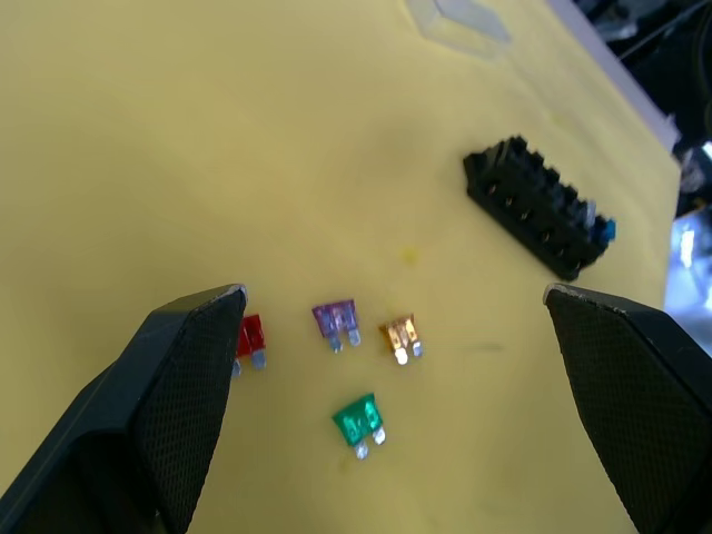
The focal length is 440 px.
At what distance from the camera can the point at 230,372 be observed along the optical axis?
0.303 ft

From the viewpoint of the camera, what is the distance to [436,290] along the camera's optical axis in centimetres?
21.5

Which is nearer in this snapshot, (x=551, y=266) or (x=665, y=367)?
(x=665, y=367)

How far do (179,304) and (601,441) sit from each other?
0.268 ft

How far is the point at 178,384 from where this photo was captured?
0.066m

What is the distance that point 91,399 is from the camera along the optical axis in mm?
59

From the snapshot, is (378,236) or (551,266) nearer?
(378,236)

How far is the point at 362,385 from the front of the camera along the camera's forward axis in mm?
170

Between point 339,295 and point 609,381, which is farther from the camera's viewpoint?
point 339,295

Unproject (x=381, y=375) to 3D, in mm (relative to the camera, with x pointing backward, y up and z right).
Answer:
(-177, -45, 11)

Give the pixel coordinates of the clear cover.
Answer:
[458, 23]

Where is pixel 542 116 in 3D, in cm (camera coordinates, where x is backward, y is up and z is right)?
(-38.0, 13.0, 16.6)

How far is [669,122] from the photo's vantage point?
0.617 m

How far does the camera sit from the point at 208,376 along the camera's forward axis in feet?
0.258

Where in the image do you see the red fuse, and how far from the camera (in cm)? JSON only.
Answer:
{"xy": [253, 337], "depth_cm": 15.0}

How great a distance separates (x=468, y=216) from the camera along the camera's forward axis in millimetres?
259

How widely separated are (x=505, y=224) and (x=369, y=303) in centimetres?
12.0

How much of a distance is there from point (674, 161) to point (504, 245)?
1.404ft

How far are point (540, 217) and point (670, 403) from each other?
213 mm
